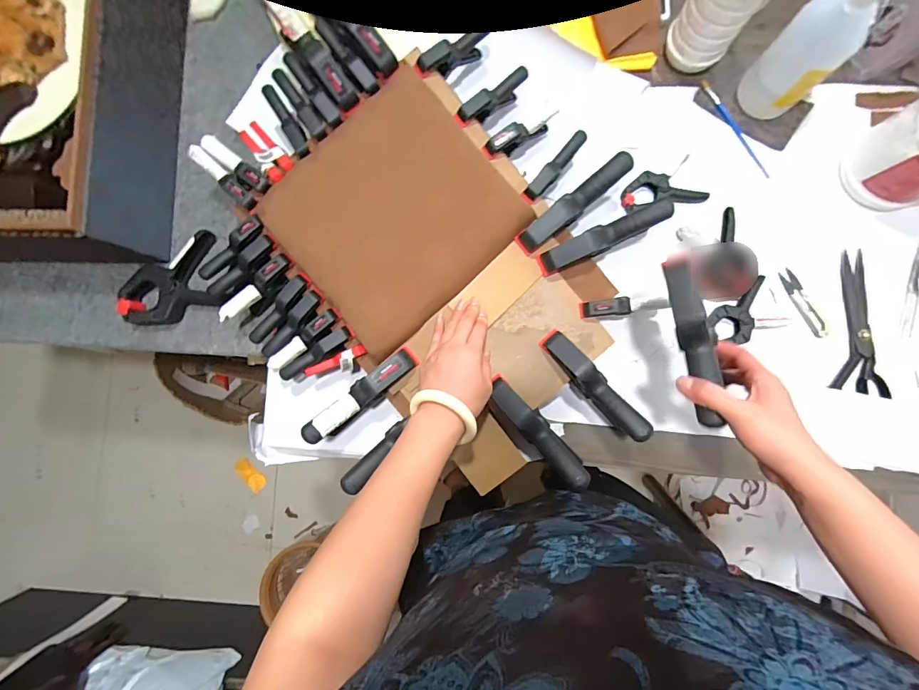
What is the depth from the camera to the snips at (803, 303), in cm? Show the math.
Opposite edges: (782, 271), (824, 337)
Real span across the line of sight ≈ 10.8 cm
Apparent span = √((824 − 782)² + (337 − 271)²) = 78 px
Focal length ≈ 420 px
Depth = focal length × real span ÷ apparent span = 420 × 10.8 ÷ 78 = 58.2 cm
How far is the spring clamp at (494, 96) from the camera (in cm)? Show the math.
Opposite edges: (459, 119), (528, 73)
Real span across the line of sight ≈ 11.4 cm
Apparent span = √((528 − 459)² + (119 − 73)²) = 83 px
Depth = focal length × real span ÷ apparent span = 420 × 11.4 ÷ 83 = 57.7 cm
